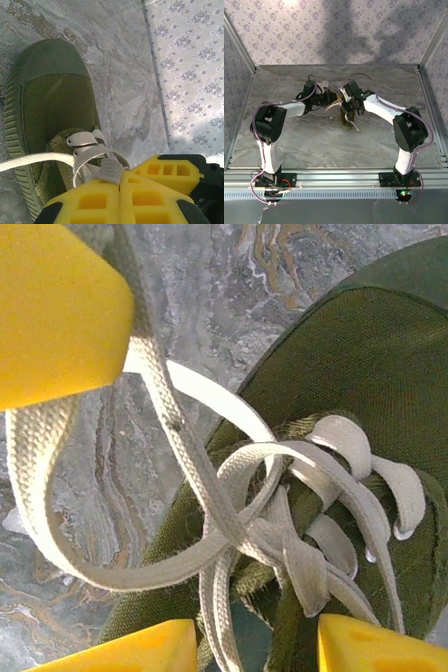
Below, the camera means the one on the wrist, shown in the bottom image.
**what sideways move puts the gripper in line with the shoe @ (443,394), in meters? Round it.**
Right 0.06 m.

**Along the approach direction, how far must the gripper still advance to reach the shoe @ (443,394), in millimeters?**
58 mm.

